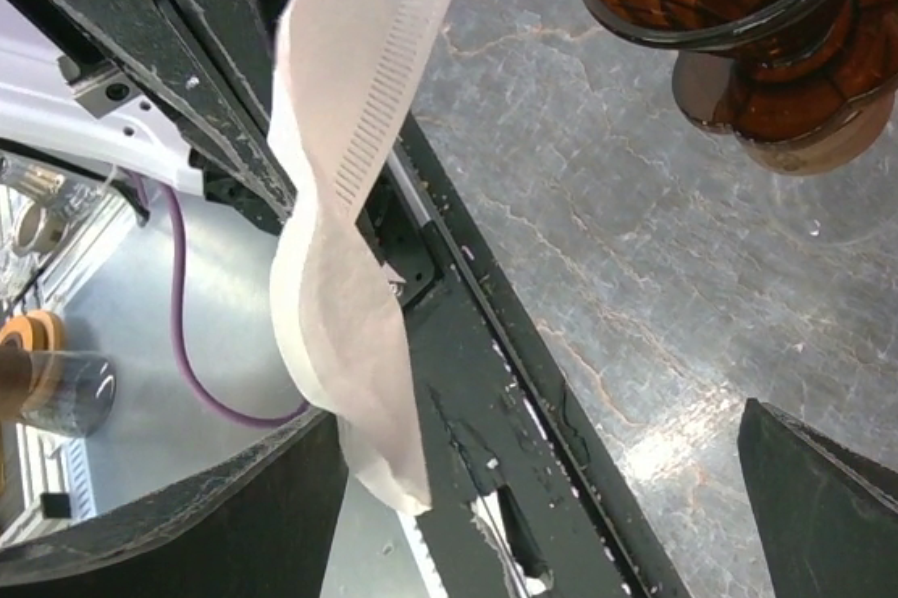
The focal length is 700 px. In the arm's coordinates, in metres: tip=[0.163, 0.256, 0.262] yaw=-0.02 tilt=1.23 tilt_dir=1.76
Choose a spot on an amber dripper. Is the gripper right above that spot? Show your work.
Amber dripper: pixel (785, 60)
Spot straight below the gripper: (793, 490)
Error right in the image ≈ 0.044 m
Error up in the image ≈ 0.143 m
Image right, in the arm's axes = (cos(yaw), sin(yaw)) = (cos(-0.02), sin(-0.02)) = (1.000, -0.020)
Image up, in the arm's axes = (-sin(yaw), cos(yaw)) = (0.020, 1.000)
Move = error right × image right + error up × image up = 0.044 × (1.000, -0.020) + 0.143 × (0.020, 1.000) = (0.047, 0.142) m
Target = tip + move = (0.163, 0.256) + (0.047, 0.142) = (0.210, 0.398) m
Distance to move = √(0.047² + 0.142²) = 0.150 m
Lined up (within 0.02 m)? 0.150 ≥ 0.02, so no
